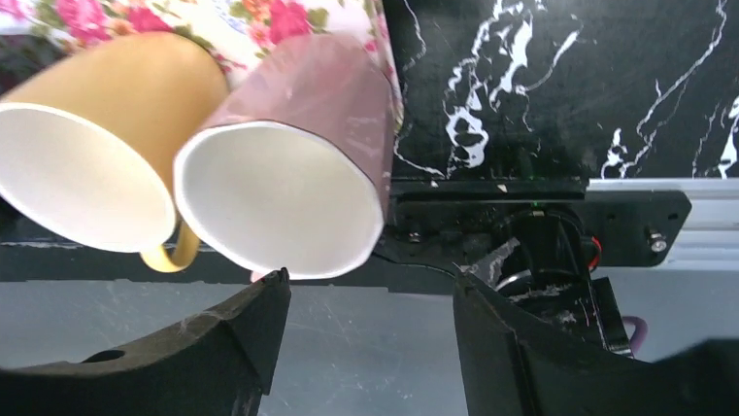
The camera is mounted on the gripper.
Q: Which side of the yellow cup seen at (x=48, y=170) do I put my fingers on to slide it farther from the gripper, left or right, in the camera view?
1) left
2) right
A: 2
Q: Suppose the picture is mirrored left-to-right. Is the pink cup seen at (x=285, y=160) then to the left or right of the yellow cup seen at (x=48, y=170)?
1) left
2) right
A: 1
